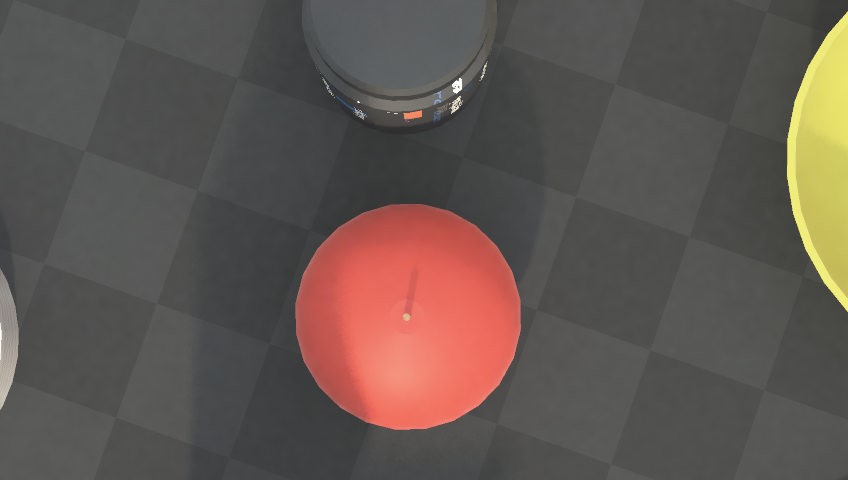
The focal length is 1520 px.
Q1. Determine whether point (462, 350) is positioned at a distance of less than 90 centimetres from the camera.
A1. yes

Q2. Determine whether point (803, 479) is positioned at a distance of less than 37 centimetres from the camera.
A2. no

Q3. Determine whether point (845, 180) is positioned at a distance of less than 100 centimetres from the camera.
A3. yes

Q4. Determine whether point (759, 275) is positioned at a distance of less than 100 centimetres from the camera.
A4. yes

